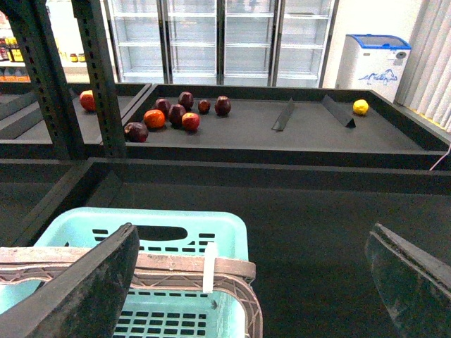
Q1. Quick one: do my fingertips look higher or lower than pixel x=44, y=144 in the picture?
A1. In the picture, the fingertips appear lower than pixel x=44, y=144.

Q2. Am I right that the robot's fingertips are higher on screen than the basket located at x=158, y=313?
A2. Yes.

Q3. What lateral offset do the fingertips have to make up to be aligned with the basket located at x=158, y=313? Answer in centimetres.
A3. For the basket located at x=158, y=313: 12.1 cm left.

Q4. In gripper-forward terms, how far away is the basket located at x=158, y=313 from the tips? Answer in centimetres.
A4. Approx. 21.2 cm.

